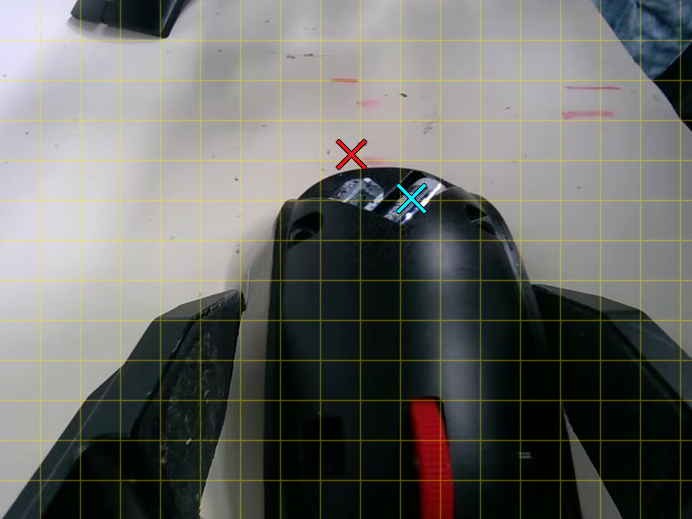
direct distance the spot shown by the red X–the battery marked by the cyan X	2 inches
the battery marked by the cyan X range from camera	4 inches
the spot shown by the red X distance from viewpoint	6 inches
